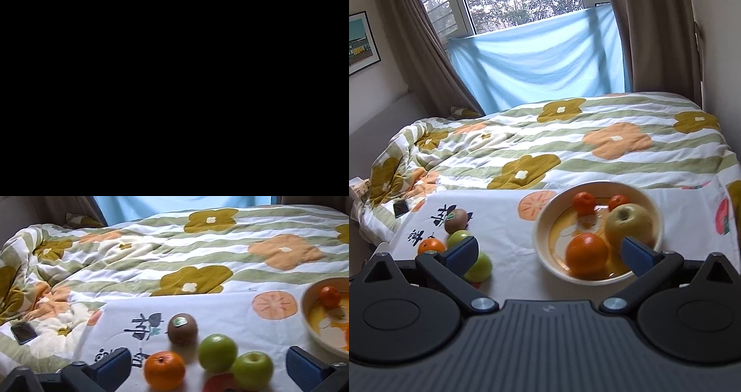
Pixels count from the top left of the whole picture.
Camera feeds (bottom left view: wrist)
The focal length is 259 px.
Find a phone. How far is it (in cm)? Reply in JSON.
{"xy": [24, 333], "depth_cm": 74.2}
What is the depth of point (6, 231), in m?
1.131
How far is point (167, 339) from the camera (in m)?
0.418
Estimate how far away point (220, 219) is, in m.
1.257
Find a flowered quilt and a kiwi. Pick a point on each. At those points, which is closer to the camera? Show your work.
Flowered quilt: at (212, 249), depth ≈ 103.6 cm
Kiwi: at (182, 334), depth ≈ 38.3 cm
Compare the depths: 38.3 < 103.6
Closer to the camera: kiwi
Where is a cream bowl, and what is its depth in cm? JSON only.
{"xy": [333, 334], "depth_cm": 37.3}
